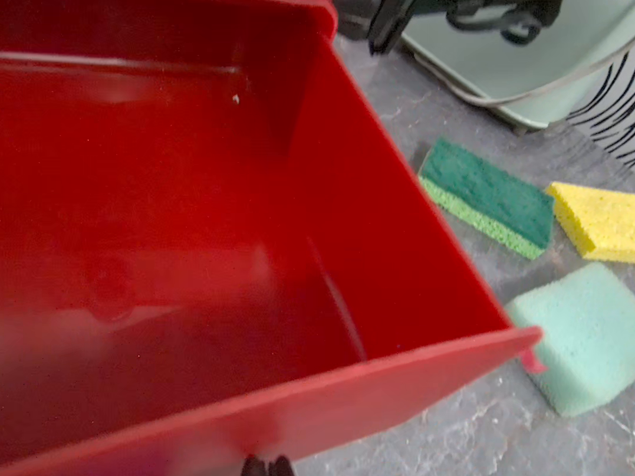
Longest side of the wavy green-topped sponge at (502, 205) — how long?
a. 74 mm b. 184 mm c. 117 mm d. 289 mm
c
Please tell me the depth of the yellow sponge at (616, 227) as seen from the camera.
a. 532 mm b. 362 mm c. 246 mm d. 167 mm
b
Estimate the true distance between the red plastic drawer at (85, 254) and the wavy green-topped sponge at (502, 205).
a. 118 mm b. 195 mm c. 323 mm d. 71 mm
c
